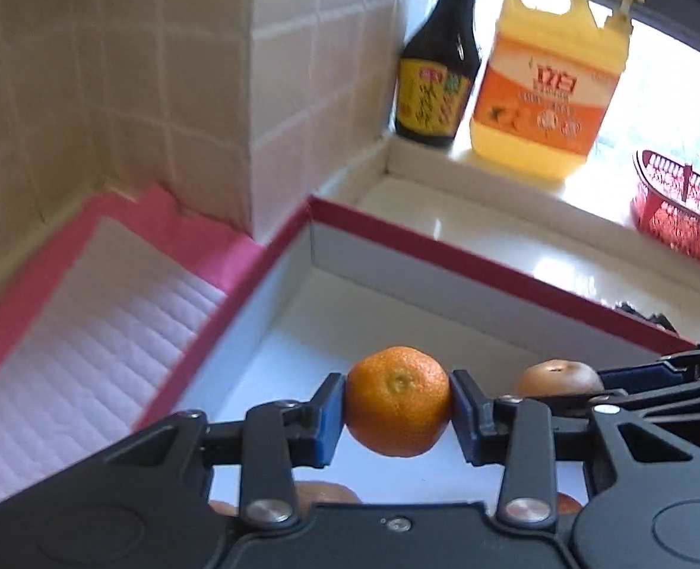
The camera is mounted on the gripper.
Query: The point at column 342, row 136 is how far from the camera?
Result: 391 millimeters
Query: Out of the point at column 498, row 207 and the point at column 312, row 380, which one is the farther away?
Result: the point at column 498, row 207
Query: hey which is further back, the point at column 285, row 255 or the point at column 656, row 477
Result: the point at column 285, row 255
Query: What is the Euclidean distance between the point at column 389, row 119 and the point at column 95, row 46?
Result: 329 millimeters
